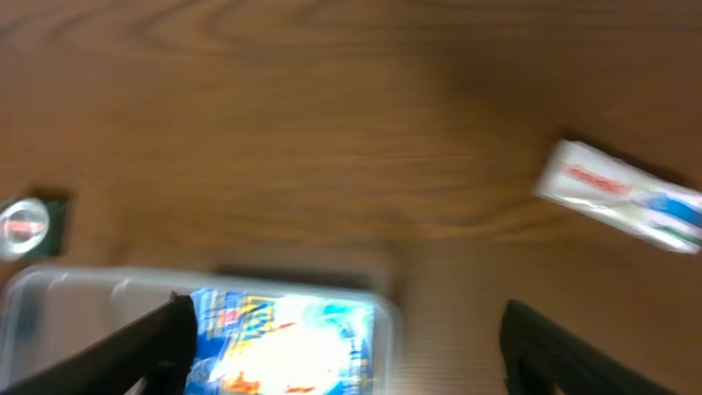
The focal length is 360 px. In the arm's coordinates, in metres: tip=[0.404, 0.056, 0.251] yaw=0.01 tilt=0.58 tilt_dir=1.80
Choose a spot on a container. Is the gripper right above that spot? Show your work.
Container: pixel (69, 305)
Going straight down, the gripper lands at: (386, 267)
Error right in the image ≈ -0.351 m
Error up in the image ≈ -0.046 m
Image right, in the arm's axes = (cos(yaw), sin(yaw)) = (cos(0.01), sin(0.01)) = (1.000, 0.010)
Image up, in the arm's axes = (-sin(yaw), cos(yaw)) = (-0.010, 1.000)
Move = error right × image right + error up × image up = -0.351 × (1.000, 0.010) + (-0.046) × (-0.010, 1.000) = (-0.351, -0.050) m
Target = tip + move = (0.404, 0.056) + (-0.351, -0.050) = (0.053, 0.006) m
Length of the move = √((-0.351)² + (-0.050)²) = 0.355 m
Lined up (within 0.02 m)? 0.355 ≥ 0.02, so no
